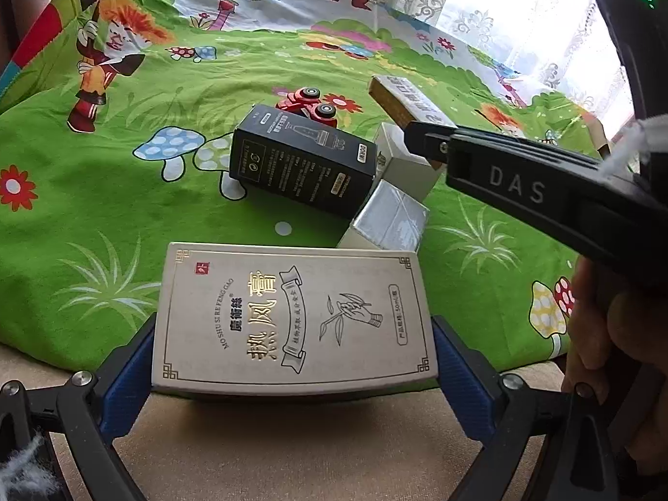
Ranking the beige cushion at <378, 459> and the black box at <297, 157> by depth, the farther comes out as the black box.
